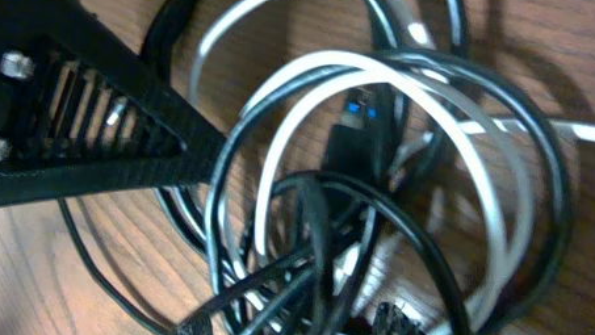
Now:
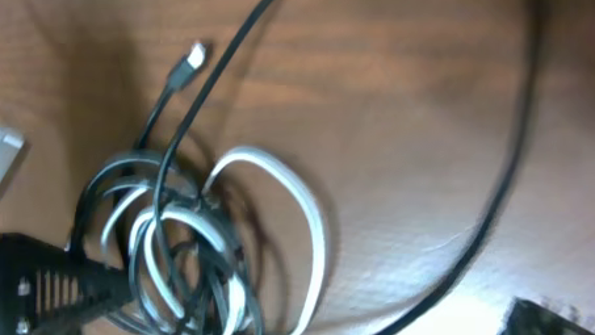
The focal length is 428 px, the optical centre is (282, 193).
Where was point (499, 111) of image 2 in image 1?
out of view
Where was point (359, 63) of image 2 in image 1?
out of view
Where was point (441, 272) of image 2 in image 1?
out of view
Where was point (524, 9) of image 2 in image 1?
out of view
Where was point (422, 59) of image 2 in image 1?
out of view
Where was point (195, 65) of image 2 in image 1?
out of view
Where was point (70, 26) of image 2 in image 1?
out of view
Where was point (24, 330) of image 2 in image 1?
out of view
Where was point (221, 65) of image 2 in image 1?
out of view
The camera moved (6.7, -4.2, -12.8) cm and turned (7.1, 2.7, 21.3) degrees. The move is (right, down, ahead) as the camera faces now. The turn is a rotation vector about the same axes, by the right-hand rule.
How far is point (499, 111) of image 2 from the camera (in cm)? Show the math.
Same point in image 1: out of view, so can't triangulate
Depth ≈ 15.9 cm
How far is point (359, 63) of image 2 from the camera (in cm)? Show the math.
Same point in image 1: out of view, so can't triangulate
Depth ≈ 19.0 cm
